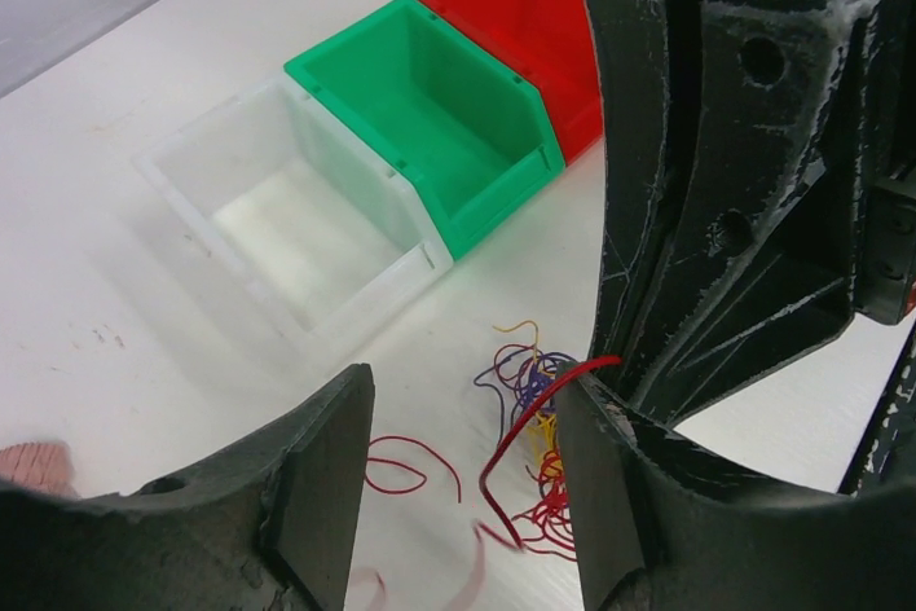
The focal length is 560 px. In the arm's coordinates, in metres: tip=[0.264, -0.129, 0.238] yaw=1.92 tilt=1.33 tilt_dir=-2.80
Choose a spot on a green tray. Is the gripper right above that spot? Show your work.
Green tray: pixel (444, 111)
Going straight down, the gripper lands at: (461, 487)
Offset right in the picture ≈ -0.015 m
Offset up in the picture ≈ 0.310 m
Picture right, in the arm's axes = (cos(yaw), sin(yaw)) = (cos(1.92), sin(1.92)) = (-0.342, 0.940)
Picture up, in the arm's axes = (-sin(yaw), cos(yaw)) = (-0.940, -0.342)
Move = offset right * picture right + offset up * picture up = -0.015 * (-0.342, 0.940) + 0.310 * (-0.940, -0.342) = (-0.286, -0.120) m
Goal = tip + move = (0.264, -0.129) + (-0.286, -0.120) = (-0.022, -0.249) m
Distance to move = sqrt((-0.286)^2 + (-0.120)^2) = 0.310 m
Lined up (within 0.02 m)? 0.310 >= 0.02, so no
